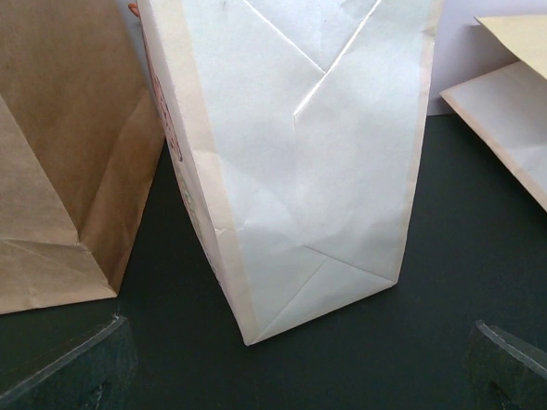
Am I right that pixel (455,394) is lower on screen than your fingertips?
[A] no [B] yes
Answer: [B] yes
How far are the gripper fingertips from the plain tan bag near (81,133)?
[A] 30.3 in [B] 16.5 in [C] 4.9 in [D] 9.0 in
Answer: [D] 9.0 in
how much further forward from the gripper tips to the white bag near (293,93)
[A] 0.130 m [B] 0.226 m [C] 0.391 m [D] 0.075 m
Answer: [D] 0.075 m
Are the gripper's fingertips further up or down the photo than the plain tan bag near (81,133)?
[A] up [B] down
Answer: [B] down
